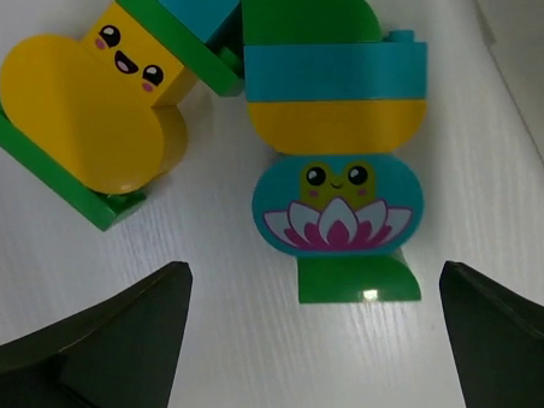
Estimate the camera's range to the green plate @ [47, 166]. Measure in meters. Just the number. 0.179
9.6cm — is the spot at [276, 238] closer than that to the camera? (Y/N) N
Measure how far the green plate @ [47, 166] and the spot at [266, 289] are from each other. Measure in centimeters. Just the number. 10.0
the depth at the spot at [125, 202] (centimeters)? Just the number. 19.0
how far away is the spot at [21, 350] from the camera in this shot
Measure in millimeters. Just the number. 86
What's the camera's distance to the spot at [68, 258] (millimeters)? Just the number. 218
